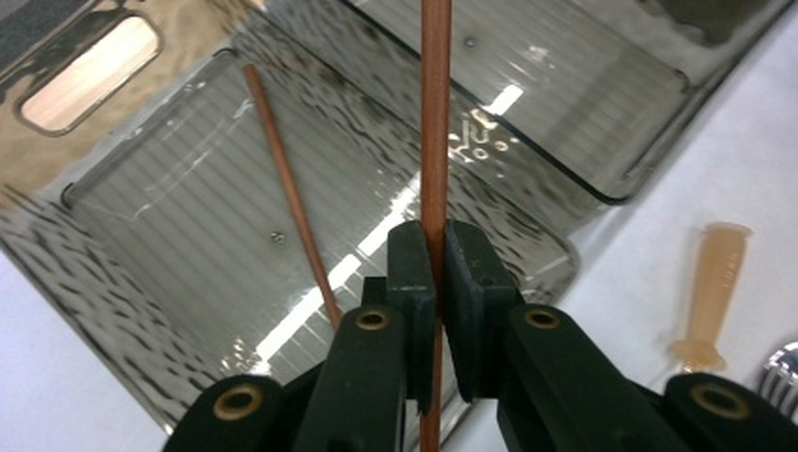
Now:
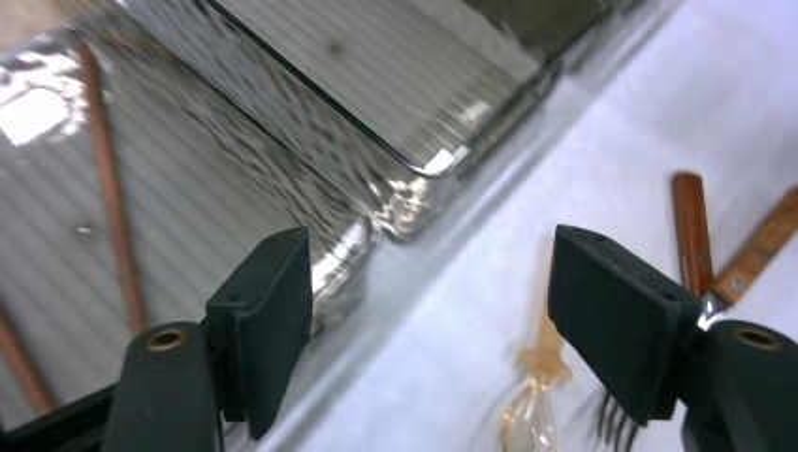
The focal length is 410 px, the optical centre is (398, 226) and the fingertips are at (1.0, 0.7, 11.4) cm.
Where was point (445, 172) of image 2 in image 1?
[627, 195]
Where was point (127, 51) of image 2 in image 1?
[284, 68]
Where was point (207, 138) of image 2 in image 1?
[372, 152]
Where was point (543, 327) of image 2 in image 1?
[692, 318]
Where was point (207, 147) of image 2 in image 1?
[368, 158]
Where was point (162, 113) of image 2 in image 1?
[323, 127]
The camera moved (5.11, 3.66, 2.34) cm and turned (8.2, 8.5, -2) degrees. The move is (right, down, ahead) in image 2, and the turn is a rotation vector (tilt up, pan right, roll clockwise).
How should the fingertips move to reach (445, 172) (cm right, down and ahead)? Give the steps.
Match in image 1: (627, 195)
Lens distortion: small
Corrected for the turn = (627, 195) rotated by (-8.2, -8.5, 2) degrees = (553, 260)
Parallax in x = 553 - 445 = 108 px
Pixels from centre = 553 - 398 = 155 px
Depth = (focal length · move right - pixels from centre · move ahead) / parallax = (410 · 5.11 - 155 · 2.34) / 108 = (2095.1 - 362.7) / 108 = 1732.4 / 108 = 16.0 cm
Right of the camera = (x - centre x) · depth / focal length = (445 - 398) · 16.0 / 410 = 1.8 cm
Down from the camera = (y - centre y) · depth / focal length = (172 - 226) · 16.0 / 410 = -2.1 cm
From the fingertips = (right, down, depth) - fingertips = (1.8, -2.1, 16.0) - (1.0, 0.7, 11.4) = (0.8, -2.8, 4.6) cm
Between the fingers? no
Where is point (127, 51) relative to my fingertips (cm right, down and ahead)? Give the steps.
Match in image 1: (284, 68)
Lens distortion: small
Corrected for the turn = (284, 68) rotated by (-8.2, -8.5, 2) degrees = (227, 121)
Parallax in x = 227 - 127 = 100 px
Pixels from centre = 227 - 398 = -171 px
Depth = (focal length · move right - pixels from centre · move ahead) / parallax = (410 · 5.11 - (-171) · 2.34) / 100 = (2095.1 - (-400.14)) / 100 = 2495.24 / 100 = 25.0 cm
Right of the camera ≈ -16.8 cm
Down from the camera ≈ -10.8 cm
From the fingertips = (right, down, depth) - fingertips = (-16.8, -10.8, 25.0) - (1.0, 0.7, 11.4) = (-17.8, -11.5, 13.6) cm
Between the fingers? no
